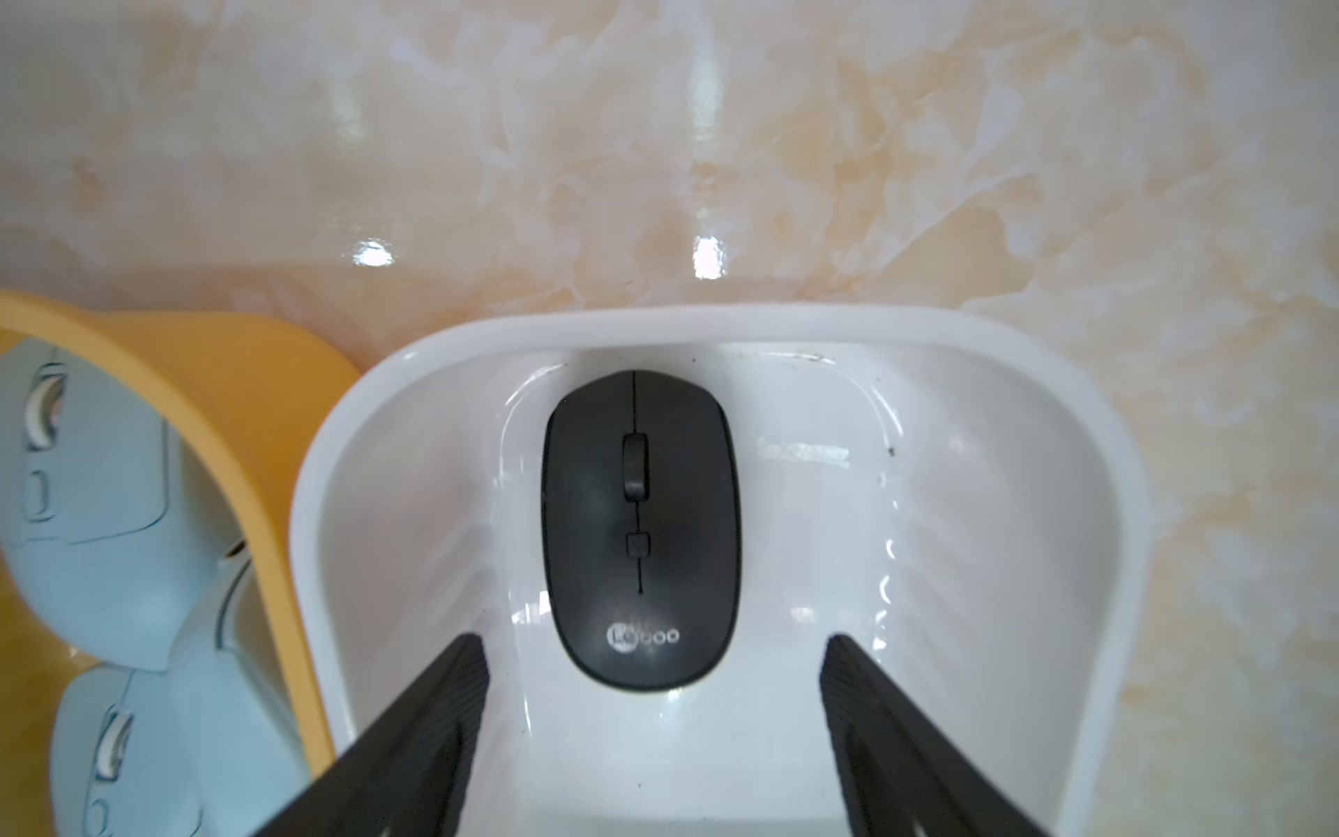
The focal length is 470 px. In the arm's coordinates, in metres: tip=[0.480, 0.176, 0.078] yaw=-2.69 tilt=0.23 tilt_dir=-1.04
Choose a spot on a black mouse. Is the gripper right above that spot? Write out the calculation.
Black mouse: pixel (639, 528)
Going straight down, the gripper lands at: (659, 571)
Gap right in the picture ≈ -0.006 m
Gap up in the picture ≈ 0.011 m
Picture right, in the arm's axes = (cos(yaw), sin(yaw)) = (cos(-2.69), sin(-2.69)) = (-0.900, -0.436)
Picture up, in the arm's axes = (-sin(yaw), cos(yaw)) = (0.436, -0.900)
Move = gap right × picture right + gap up × picture up = -0.006 × (-0.900, -0.436) + 0.011 × (0.436, -0.900) = (0.010, -0.007) m
Goal = tip + move = (0.480, 0.176) + (0.010, -0.007) = (0.490, 0.169) m
Distance to move = √(0.010² + (-0.007)²) = 0.012 m
Lined up (within 0.02 m)? 0.012 < 0.02, so yes
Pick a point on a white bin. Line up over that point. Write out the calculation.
White bin: pixel (723, 323)
Going straight down, the gripper lands at: (659, 571)
Gap right in the picture ≈ 0.009 m
Gap up in the picture ≈ 0.065 m
Picture right, in the arm's axes = (cos(yaw), sin(yaw)) = (cos(-2.69), sin(-2.69)) = (-0.900, -0.436)
Picture up, in the arm's axes = (-sin(yaw), cos(yaw)) = (0.436, -0.900)
Move = gap right × picture right + gap up × picture up = 0.009 × (-0.900, -0.436) + 0.065 × (0.436, -0.900) = (0.020, -0.062) m
Goal = tip + move = (0.480, 0.176) + (0.020, -0.062) = (0.500, 0.114) m
Distance to move = √(0.020² + (-0.062)²) = 0.065 m
Lined up to begin with (within 0.02 m)? 0.065 ≥ 0.02, so no
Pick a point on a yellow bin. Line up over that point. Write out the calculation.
Yellow bin: pixel (218, 376)
Going straight down, the gripper lands at: (659, 571)
Gap right in the picture ≈ -0.091 m
Gap up in the picture ≈ 0.053 m
Picture right, in the arm's axes = (cos(yaw), sin(yaw)) = (cos(-2.69), sin(-2.69)) = (-0.900, -0.436)
Picture up, in the arm's axes = (-sin(yaw), cos(yaw)) = (0.436, -0.900)
Move = gap right × picture right + gap up × picture up = -0.091 × (-0.900, -0.436) + 0.053 × (0.436, -0.900) = (0.105, -0.008) m
Goal = tip + move = (0.480, 0.176) + (0.105, -0.008) = (0.585, 0.168) m
Distance to move = √(0.105² + (-0.008)²) = 0.105 m
Lined up to begin with (within 0.02 m)? 0.105 ≥ 0.02, so no
